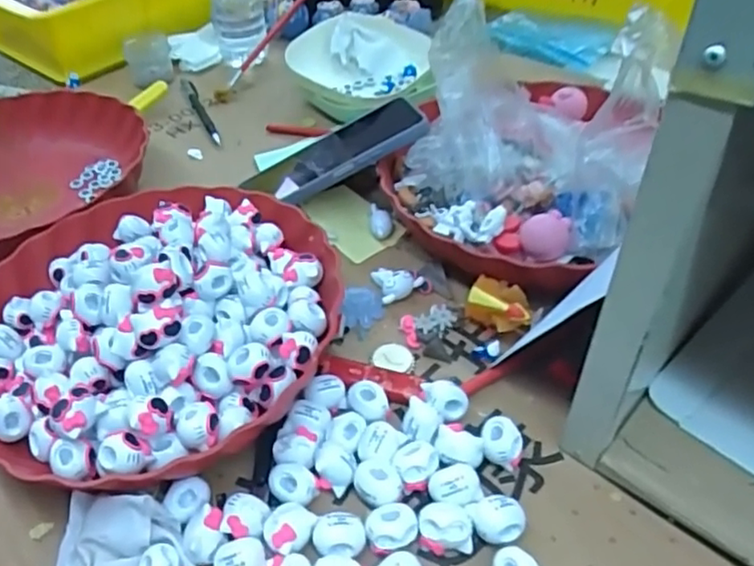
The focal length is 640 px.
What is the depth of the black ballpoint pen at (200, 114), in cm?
68.1
